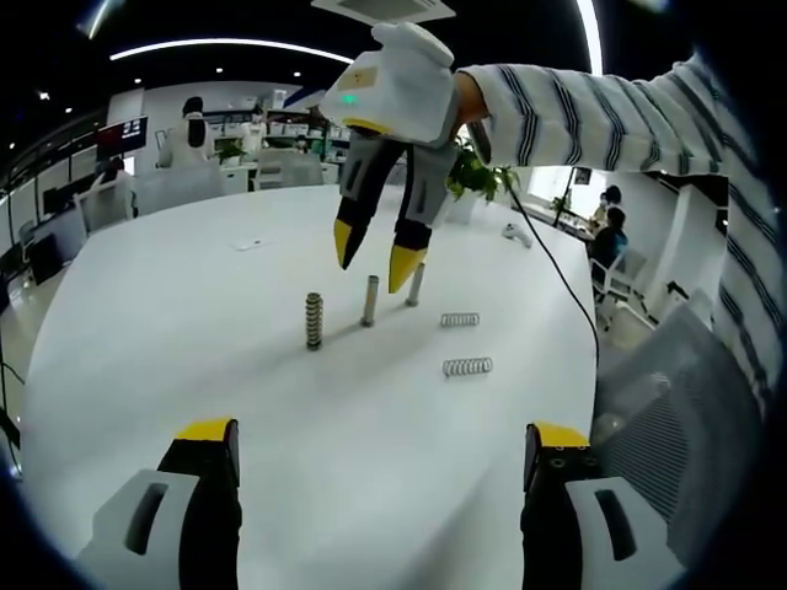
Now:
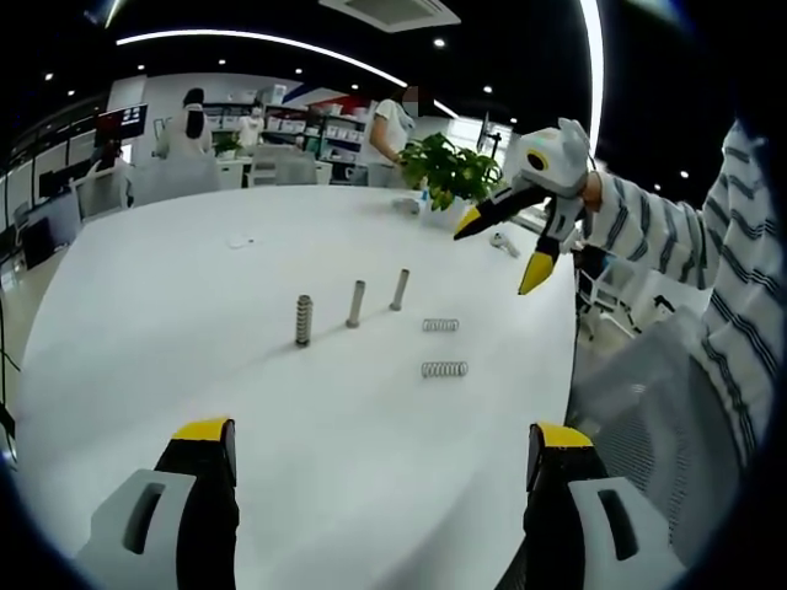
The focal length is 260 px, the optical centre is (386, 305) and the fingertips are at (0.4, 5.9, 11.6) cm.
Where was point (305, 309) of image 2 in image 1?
[315, 308]
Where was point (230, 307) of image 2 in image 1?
[236, 310]
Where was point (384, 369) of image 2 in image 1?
[402, 369]
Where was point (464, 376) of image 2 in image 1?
[488, 373]
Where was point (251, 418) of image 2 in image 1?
[258, 423]
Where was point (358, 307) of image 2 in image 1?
[372, 305]
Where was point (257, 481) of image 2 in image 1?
[263, 483]
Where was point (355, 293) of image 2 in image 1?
[369, 289]
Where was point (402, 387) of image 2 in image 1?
[419, 388]
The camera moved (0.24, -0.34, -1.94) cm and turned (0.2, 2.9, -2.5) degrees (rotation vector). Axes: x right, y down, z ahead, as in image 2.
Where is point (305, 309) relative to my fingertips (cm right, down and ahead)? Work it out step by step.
Match in image 1: (315, 308)
Lens distortion: small
Corrected for the turn = (315, 308) rotated by (-0.2, -2.9, 2.5) degrees = (301, 306)
Parallax in x = 301 - 305 = -4 px, too small to triangulate
Depth ~ 23.6 cm
Right of the camera ~ -7.6 cm
Down from the camera ~ 0.4 cm
From the fingertips = (right, down, depth) - fingertips = (-7.6, 0.4, 23.6) - (0.4, 5.9, 11.6) = (-8.0, -5.5, 12.0) cm
Would closing now pinch that exact spot? no
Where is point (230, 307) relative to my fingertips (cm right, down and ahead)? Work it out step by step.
Match in image 1: (236, 310)
Lens distortion: too large to triangulate
Depth ~ 28.4 cm
Right of the camera ~ -19.5 cm
Down from the camera ~ 0.4 cm
From the fingertips = (right, down, depth) - fingertips = (-19.5, 0.4, 28.4) - (0.4, 5.9, 11.6) = (-19.9, -5.5, 16.8) cm
Would closing now pinch that exact spot? no
